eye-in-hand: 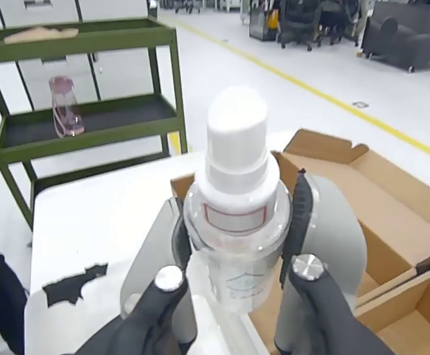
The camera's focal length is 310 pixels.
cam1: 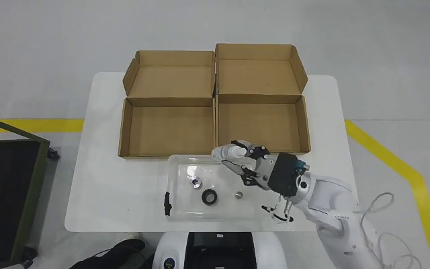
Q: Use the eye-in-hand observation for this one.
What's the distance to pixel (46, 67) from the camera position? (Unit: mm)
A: About 1749 millimeters.
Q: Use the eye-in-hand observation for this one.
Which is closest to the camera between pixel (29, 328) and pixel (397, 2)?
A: Pixel (29, 328).
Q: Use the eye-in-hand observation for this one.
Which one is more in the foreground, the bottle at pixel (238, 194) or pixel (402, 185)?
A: The bottle at pixel (238, 194).
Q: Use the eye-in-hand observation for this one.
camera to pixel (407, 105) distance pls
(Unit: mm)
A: About 2228 millimeters.
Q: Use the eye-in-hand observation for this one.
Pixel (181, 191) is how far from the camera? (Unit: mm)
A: About 531 millimeters.
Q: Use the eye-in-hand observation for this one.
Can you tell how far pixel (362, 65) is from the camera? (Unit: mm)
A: About 3088 millimeters.
